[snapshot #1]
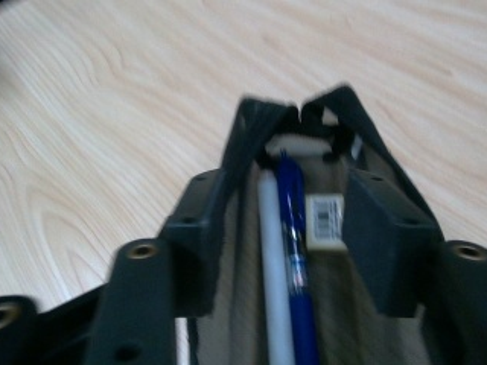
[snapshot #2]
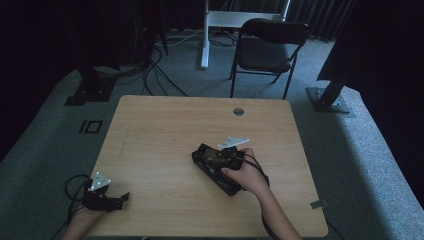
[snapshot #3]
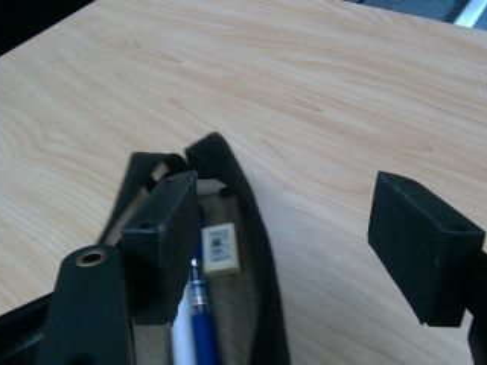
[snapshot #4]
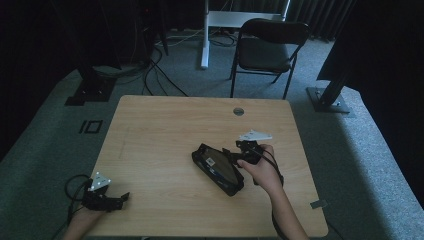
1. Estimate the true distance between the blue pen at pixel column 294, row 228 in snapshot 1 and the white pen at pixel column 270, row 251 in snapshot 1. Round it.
approximately 2 cm
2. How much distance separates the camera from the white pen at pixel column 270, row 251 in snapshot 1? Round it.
approximately 19 cm
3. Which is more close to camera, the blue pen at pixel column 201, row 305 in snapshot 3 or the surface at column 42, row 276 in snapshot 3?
the blue pen at pixel column 201, row 305 in snapshot 3
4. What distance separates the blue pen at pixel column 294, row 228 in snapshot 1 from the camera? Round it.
approximately 19 cm
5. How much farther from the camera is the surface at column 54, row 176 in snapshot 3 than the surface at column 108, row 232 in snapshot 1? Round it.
8 cm
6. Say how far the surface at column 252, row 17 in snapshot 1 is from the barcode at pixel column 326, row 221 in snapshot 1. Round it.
approximately 22 cm
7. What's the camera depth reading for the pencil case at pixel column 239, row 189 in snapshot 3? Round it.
approximately 18 cm
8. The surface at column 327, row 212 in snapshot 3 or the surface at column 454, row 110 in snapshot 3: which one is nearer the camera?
the surface at column 327, row 212 in snapshot 3
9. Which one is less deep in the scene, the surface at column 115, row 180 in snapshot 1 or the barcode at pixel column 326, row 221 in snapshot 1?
the barcode at pixel column 326, row 221 in snapshot 1
